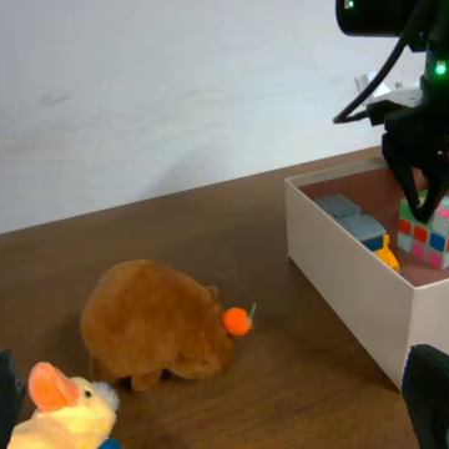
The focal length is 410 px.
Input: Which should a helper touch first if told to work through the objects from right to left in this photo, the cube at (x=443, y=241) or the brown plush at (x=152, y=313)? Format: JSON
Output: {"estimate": "the cube"}
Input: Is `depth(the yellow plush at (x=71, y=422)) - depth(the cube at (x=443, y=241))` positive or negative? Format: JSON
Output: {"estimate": "negative"}
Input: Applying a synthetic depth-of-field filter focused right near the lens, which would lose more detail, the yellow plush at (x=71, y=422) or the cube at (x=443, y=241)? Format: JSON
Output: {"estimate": "the cube"}
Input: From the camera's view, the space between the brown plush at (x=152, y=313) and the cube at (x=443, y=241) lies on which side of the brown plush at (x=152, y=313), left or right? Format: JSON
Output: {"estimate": "right"}
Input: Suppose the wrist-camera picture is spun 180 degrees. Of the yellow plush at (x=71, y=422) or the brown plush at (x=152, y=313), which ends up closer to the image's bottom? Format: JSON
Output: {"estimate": "the brown plush"}
